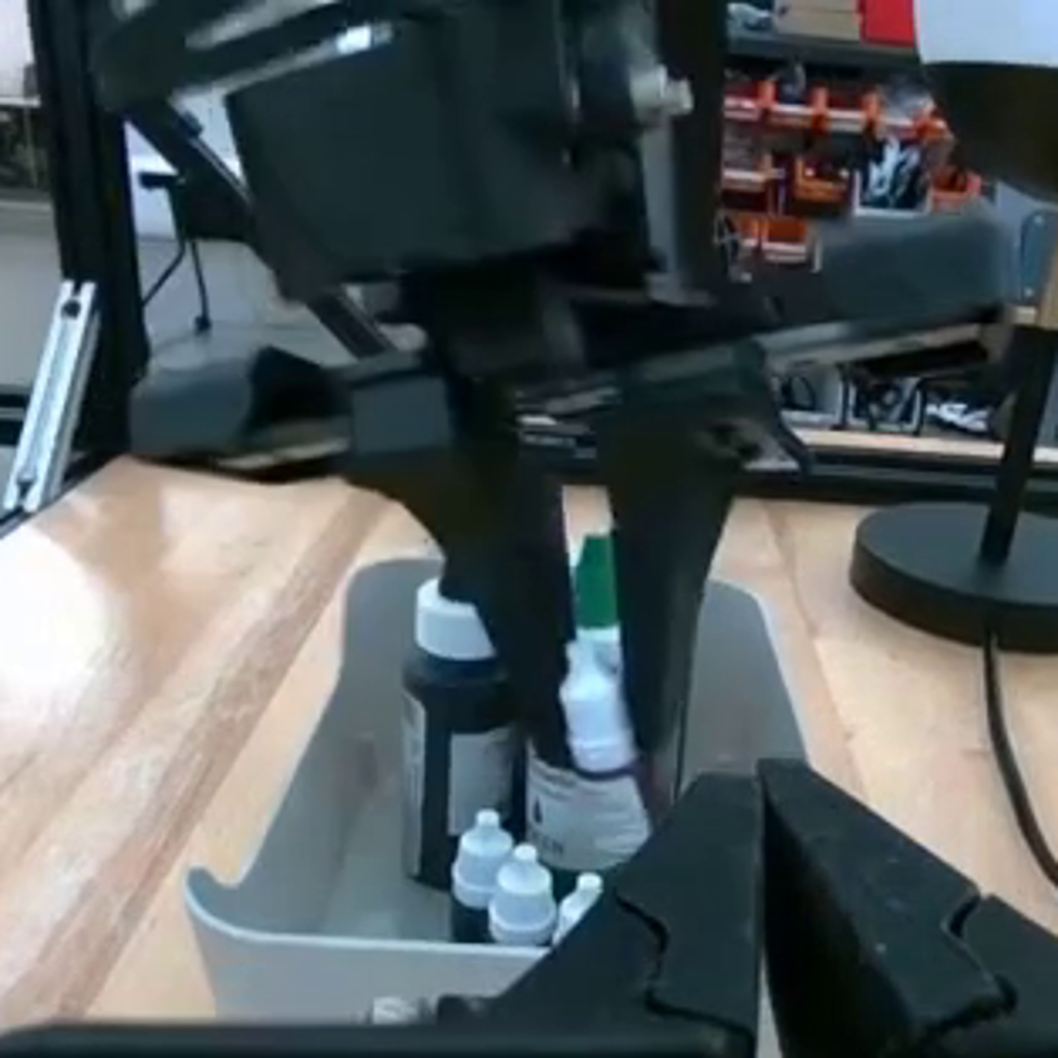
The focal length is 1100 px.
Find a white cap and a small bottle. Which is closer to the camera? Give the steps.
White cap: pixel (594, 709), depth ≈ 22.6 cm
Small bottle: pixel (483, 847), depth ≈ 29.9 cm
Comparison: 22.6 < 29.9
Closer: white cap
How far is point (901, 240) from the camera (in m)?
0.192
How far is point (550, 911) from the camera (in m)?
0.288
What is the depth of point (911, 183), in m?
2.122
